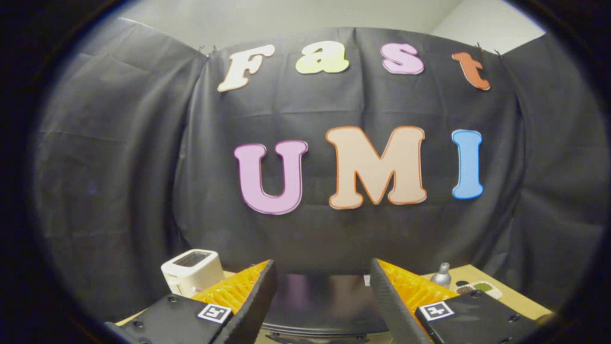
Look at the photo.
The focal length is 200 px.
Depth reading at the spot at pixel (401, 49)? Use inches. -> 26.3
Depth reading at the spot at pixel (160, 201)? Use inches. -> 27.6
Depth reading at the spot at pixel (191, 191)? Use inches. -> 30.1
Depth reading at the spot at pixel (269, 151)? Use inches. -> 28.3
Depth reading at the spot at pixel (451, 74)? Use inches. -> 23.9
